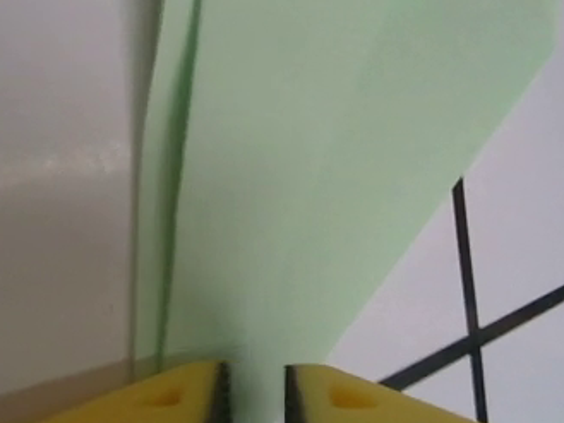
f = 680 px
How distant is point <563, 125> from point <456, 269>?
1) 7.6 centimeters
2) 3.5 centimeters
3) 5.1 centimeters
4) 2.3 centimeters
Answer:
3
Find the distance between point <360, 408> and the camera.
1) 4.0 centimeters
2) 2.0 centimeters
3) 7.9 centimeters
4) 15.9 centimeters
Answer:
3
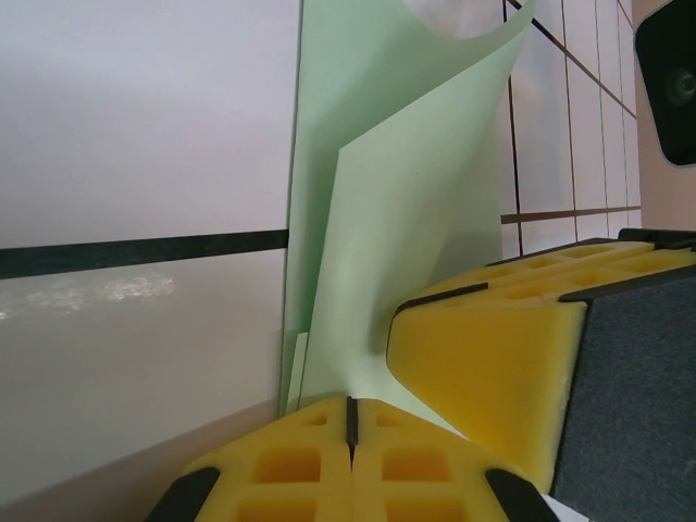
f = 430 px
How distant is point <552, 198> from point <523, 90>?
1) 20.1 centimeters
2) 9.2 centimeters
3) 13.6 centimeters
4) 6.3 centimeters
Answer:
4
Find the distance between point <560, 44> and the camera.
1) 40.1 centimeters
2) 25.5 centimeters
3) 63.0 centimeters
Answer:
2
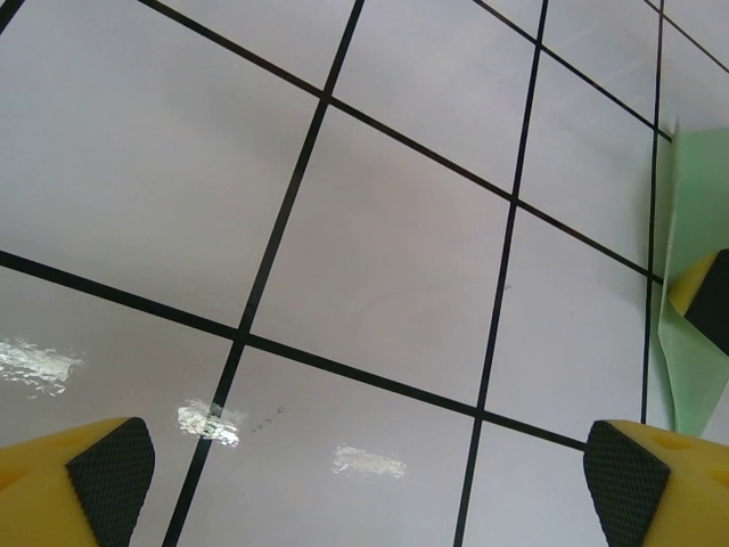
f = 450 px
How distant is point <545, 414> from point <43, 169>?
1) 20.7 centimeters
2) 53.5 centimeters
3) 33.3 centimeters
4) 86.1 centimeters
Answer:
1
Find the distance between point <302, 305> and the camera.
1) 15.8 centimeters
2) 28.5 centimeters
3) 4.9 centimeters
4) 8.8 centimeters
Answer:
1
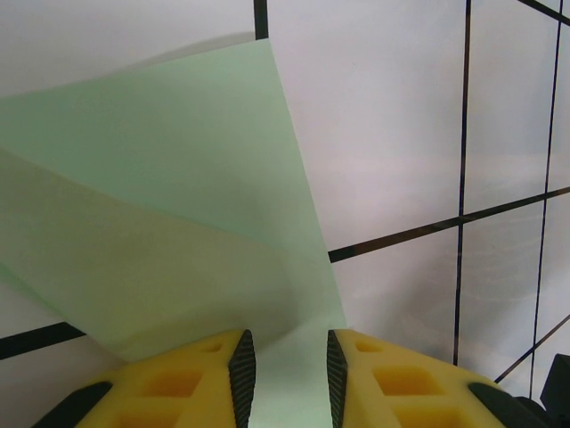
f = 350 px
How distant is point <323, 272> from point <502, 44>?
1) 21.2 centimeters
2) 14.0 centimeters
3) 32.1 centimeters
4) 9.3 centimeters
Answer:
2
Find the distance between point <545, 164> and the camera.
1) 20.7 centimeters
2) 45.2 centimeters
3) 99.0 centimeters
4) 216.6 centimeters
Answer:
1
